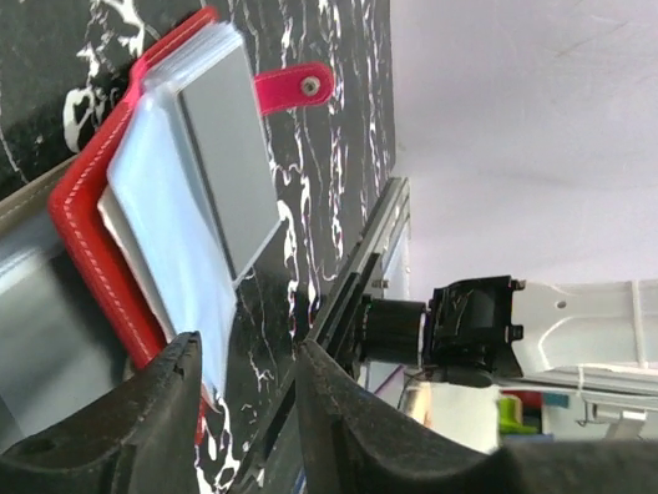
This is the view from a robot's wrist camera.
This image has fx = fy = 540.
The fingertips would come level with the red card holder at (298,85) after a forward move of 6.6 inches.
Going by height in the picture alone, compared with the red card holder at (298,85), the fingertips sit lower.
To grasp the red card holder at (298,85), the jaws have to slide right.
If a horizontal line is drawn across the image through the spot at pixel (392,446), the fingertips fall above it.
